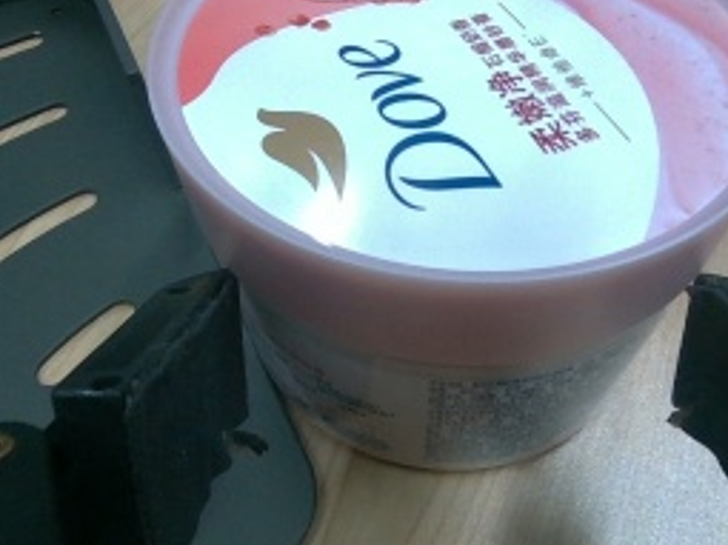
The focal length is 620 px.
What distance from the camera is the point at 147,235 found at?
16.7 centimetres

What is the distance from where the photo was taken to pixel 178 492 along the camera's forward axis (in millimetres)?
74

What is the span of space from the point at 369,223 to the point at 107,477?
39 millimetres

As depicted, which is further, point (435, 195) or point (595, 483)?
point (595, 483)

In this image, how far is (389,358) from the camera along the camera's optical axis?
8.0 cm

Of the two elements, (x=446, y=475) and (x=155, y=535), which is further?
(x=446, y=475)

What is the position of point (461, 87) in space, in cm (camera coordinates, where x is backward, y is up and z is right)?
(-8.1, 2.4, 1.3)

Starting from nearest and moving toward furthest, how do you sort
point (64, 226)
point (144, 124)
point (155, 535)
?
point (155, 535)
point (64, 226)
point (144, 124)

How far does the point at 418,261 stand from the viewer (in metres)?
0.067

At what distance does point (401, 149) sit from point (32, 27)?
19.9 cm

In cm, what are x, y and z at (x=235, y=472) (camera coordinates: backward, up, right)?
(-12.9, -4.1, -2.6)

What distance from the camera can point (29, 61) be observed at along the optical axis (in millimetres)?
211

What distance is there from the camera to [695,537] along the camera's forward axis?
0.117m

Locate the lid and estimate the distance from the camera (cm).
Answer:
(429, 121), 7.8 cm

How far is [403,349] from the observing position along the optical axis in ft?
0.253

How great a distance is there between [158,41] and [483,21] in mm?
46

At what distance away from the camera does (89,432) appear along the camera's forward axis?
65 mm

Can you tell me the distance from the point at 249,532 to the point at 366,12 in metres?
0.096
